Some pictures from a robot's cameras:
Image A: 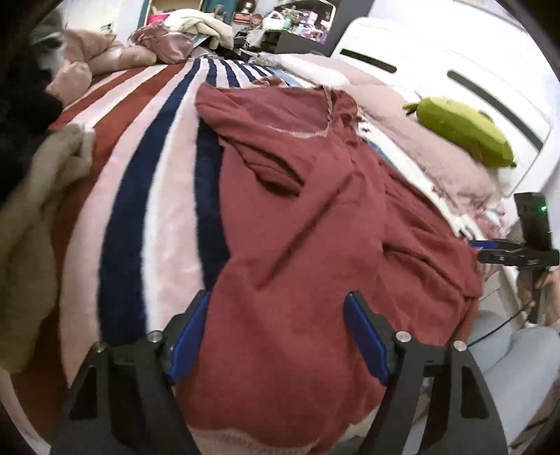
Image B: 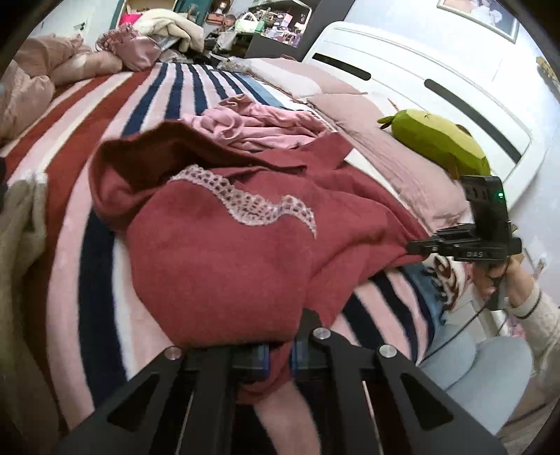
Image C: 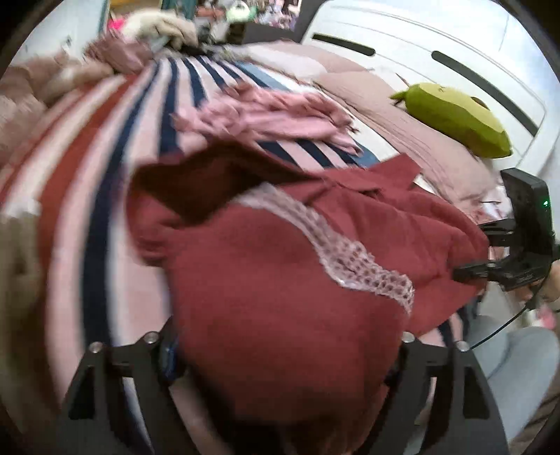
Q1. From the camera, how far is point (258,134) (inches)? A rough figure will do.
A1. 11

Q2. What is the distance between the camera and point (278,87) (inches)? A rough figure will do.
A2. 22

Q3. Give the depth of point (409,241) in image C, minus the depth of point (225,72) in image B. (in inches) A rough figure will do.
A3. -26

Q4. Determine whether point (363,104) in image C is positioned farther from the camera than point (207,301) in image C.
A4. yes

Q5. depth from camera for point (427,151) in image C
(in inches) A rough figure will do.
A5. 14

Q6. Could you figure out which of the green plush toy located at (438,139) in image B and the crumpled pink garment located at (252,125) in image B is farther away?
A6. green plush toy

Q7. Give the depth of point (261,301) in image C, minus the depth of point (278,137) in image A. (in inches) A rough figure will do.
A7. -5

